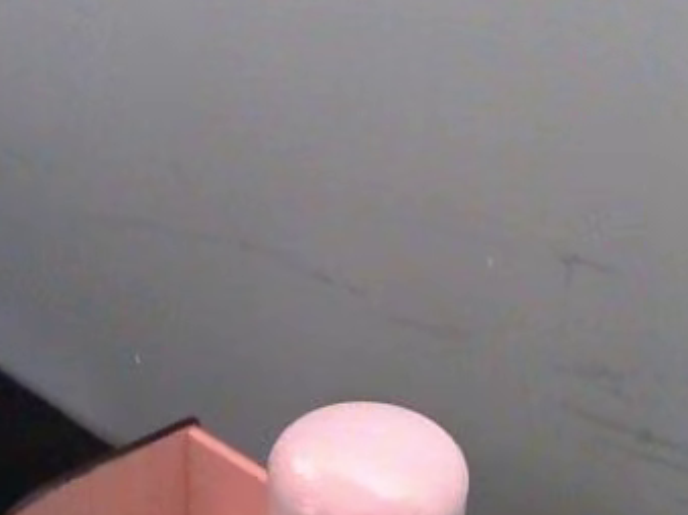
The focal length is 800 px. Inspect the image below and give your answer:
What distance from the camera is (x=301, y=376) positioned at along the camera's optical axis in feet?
1.35

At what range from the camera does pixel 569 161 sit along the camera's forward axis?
0.29 meters

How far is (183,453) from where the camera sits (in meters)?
0.33

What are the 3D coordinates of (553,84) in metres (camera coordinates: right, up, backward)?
(0.073, 0.061, -0.292)

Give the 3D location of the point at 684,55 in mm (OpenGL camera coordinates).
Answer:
(107, 63, -262)

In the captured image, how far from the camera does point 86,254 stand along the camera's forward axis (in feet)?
1.70

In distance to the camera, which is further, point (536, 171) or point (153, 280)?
point (153, 280)

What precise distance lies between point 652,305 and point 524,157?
0.233ft

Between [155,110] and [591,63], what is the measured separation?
24.2 cm

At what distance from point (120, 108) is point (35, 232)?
0.15 meters

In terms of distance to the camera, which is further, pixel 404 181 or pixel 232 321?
pixel 232 321

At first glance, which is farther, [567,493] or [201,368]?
[201,368]

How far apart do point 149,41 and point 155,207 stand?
3.54 inches

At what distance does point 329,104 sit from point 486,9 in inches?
3.32

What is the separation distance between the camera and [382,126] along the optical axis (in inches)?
13.56

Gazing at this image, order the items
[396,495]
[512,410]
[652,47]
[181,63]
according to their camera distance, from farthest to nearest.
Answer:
[181,63] > [512,410] > [652,47] > [396,495]

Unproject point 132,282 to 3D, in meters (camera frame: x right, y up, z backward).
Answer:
(-0.131, -0.016, -0.492)

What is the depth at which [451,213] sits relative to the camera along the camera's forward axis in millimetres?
332

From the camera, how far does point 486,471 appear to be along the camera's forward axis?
1.148 ft

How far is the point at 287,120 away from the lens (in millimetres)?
378

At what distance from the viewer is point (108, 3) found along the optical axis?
44.1cm

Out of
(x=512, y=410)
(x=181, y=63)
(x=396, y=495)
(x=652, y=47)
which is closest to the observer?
(x=396, y=495)

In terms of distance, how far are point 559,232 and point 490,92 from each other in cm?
5.8
